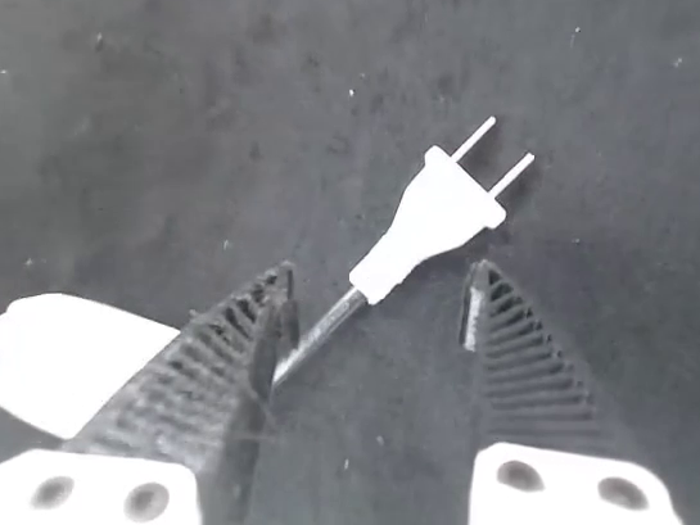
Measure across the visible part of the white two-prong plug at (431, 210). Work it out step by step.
Real span ≈ 2.1 cm
Opposite edges: (407, 186), (464, 243)
Span in pixels = √((464 − 407)² + (243 − 186)²) = 81 px
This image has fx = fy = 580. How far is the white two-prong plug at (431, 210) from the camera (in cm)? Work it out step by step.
Depth = focal length × real span / span in pixels = 580 × 2.1 / 81 = 15.0 cm
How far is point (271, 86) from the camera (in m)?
0.158
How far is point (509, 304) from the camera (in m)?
0.117
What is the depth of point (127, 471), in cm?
7.5
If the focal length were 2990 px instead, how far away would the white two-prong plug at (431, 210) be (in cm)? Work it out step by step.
Depth = focal length × real span / span in pixels = 2990 × 2.1 / 81 = 77.5 cm
